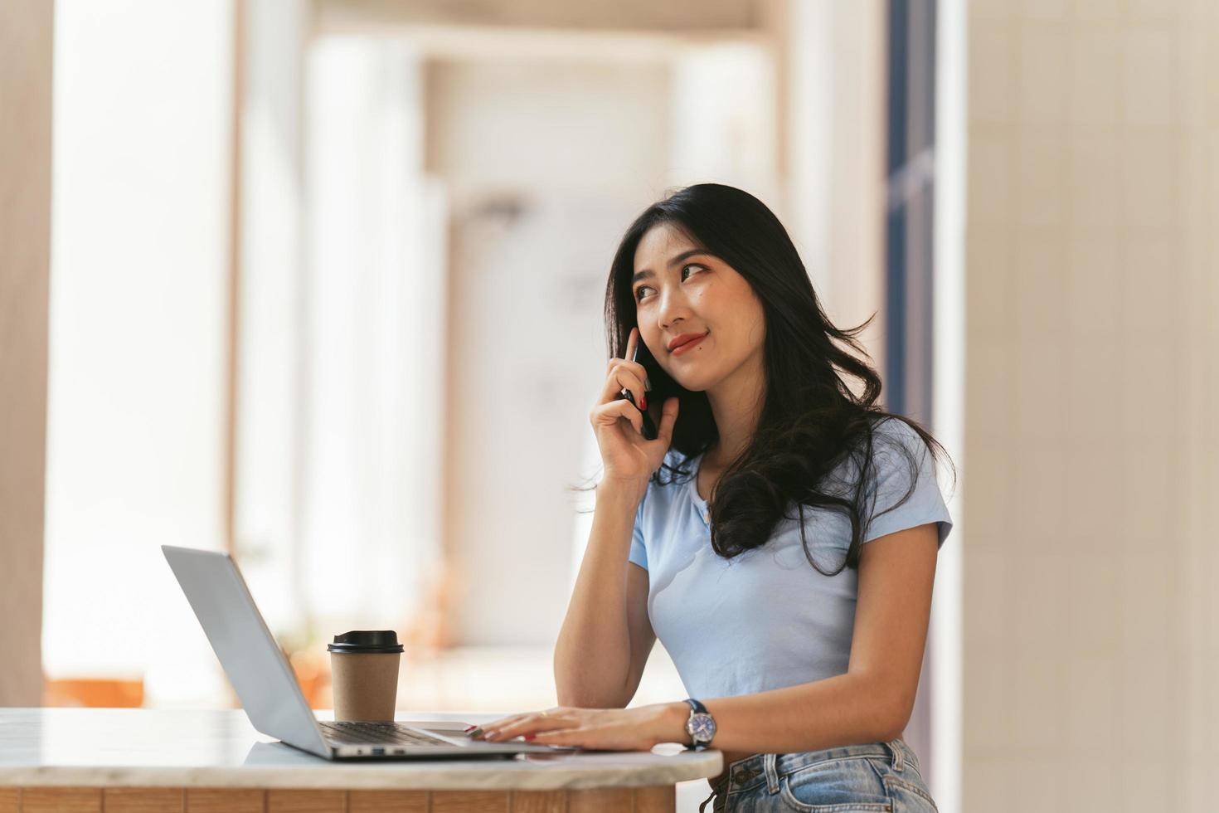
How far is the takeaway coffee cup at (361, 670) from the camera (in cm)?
467.8
